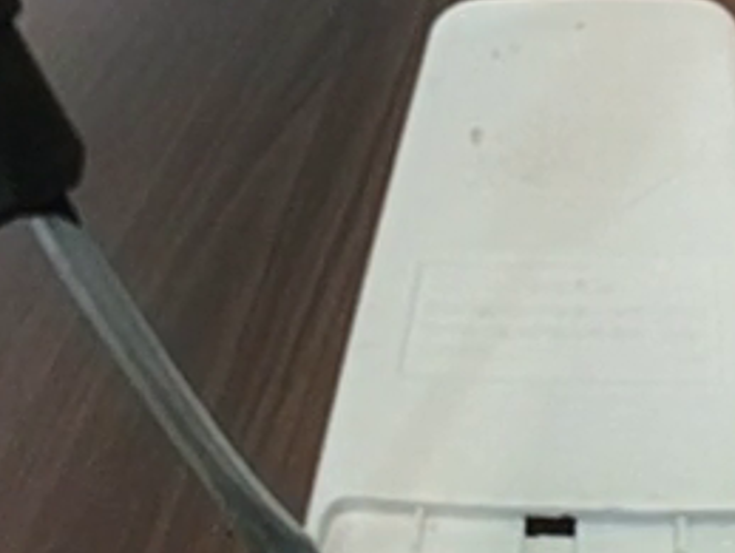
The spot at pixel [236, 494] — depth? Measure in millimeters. ~87mm
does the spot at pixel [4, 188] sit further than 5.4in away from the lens no
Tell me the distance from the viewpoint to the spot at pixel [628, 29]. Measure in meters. ~0.142m
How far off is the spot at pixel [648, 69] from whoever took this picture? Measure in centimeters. ~13.5cm
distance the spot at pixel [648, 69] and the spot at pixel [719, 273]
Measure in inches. ~1.6in
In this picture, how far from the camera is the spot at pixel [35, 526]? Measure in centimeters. ~21.4cm
